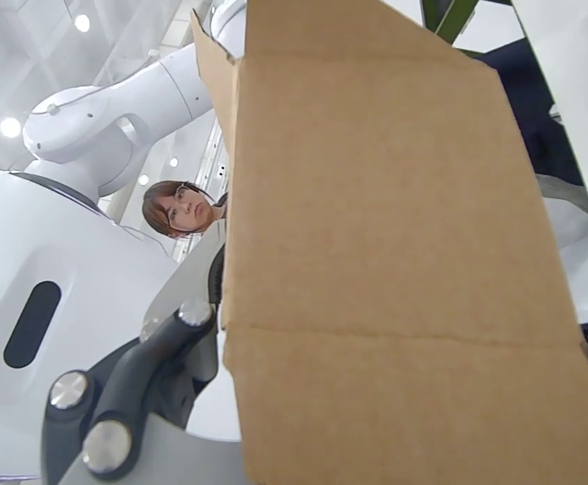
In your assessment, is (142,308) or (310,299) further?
(142,308)

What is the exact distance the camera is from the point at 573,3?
264mm

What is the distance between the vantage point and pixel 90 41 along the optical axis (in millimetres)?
4152

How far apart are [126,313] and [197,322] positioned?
25.6 centimetres

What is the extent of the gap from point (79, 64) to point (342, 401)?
5.719 metres

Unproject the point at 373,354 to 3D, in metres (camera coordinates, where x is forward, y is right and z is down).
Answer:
(0.063, 0.014, 0.020)

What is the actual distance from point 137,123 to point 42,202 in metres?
0.164

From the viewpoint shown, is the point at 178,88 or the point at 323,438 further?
the point at 178,88

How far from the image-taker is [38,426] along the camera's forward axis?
0.237 meters

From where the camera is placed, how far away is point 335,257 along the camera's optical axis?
2.81 inches

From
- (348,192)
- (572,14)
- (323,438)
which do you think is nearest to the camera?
(323,438)

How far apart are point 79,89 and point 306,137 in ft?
1.407

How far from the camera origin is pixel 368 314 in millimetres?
67

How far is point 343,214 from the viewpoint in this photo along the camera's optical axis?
7.7cm

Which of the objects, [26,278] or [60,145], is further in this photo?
[60,145]

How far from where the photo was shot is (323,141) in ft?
0.279

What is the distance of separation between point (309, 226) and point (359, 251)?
1.2 centimetres

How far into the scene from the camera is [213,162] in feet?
17.290

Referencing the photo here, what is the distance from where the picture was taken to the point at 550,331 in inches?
3.11

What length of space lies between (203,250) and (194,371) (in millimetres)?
40

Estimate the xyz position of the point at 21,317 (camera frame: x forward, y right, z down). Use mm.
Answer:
(234, -217, 62)

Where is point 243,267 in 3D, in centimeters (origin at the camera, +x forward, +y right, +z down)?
(6.8, -1.1, 0.5)

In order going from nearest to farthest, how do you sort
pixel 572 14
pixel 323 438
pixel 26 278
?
pixel 323 438 → pixel 26 278 → pixel 572 14
